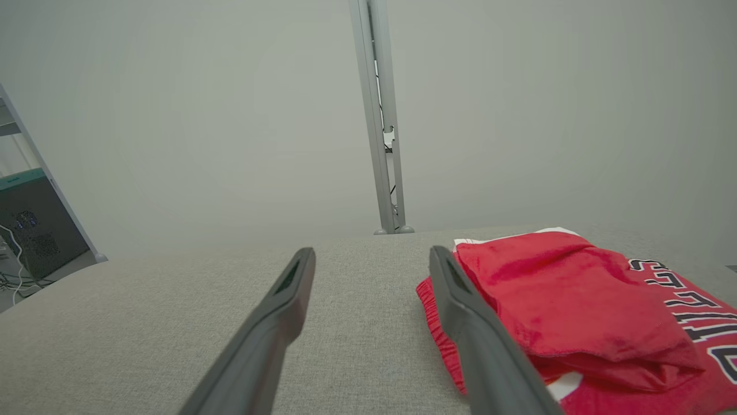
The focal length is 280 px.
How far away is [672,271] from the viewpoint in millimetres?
294

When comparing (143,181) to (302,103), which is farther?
(143,181)

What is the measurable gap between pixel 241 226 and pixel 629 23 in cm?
100.2

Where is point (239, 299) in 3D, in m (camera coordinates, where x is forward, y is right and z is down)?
(0.339, -0.153, 0.111)

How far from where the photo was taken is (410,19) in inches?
22.92

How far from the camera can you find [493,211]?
72.3cm

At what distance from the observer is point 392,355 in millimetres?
235

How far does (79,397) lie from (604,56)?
92.7 centimetres

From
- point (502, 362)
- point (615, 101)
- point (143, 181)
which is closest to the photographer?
point (502, 362)

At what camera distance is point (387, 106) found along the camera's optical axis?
2.167ft

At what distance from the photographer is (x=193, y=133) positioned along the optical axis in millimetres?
723

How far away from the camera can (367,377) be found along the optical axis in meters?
0.221

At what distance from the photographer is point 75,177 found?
81.6 cm

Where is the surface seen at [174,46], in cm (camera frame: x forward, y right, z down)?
(64.5, -45.0, -37.2)

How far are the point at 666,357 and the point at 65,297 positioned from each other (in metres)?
0.717

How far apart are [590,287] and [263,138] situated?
0.697 m

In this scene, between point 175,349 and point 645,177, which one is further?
point 645,177
